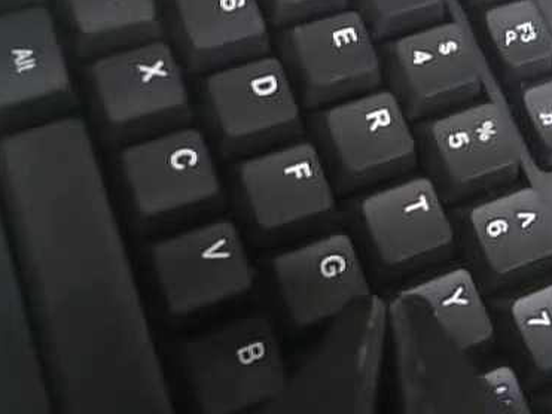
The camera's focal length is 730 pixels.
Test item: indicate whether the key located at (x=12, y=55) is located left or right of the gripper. Should be left.
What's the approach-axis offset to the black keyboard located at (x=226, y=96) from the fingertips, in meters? The black keyboard located at (x=226, y=96): 0.04 m.
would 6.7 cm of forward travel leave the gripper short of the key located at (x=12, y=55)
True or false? False
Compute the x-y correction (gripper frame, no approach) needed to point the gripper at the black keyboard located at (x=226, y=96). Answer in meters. Move 0.03 m left and 0.04 m up.
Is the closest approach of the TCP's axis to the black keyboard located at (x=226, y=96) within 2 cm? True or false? False
